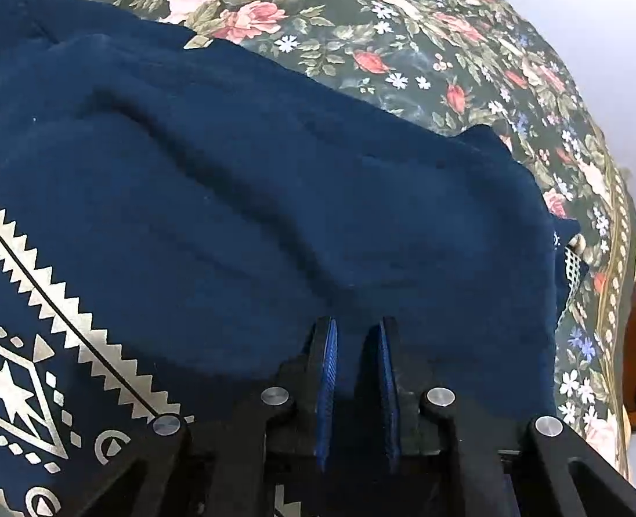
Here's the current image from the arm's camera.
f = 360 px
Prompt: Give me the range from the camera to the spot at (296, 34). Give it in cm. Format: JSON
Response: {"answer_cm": 20.0}

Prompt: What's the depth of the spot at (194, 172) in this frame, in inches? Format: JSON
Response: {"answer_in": 4.5}

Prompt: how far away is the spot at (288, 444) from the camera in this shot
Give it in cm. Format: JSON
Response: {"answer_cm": 6.7}

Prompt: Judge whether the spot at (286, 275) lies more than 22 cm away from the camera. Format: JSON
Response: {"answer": false}

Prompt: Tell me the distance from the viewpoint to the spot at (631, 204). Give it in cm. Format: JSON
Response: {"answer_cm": 29.4}

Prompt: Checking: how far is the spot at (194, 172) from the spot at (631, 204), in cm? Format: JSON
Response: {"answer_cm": 44.5}

